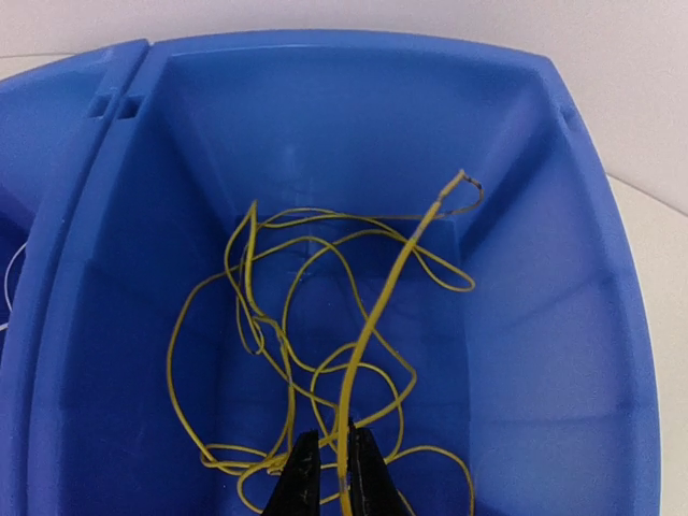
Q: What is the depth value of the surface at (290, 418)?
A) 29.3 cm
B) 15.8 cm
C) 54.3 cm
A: B)
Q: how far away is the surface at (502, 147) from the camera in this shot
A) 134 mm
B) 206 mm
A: A)
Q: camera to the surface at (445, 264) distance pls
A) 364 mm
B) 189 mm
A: B)
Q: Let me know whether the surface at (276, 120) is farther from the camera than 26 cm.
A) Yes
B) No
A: B)
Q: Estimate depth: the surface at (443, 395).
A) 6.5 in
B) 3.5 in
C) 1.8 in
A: A)
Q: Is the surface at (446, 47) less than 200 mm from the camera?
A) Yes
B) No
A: A)
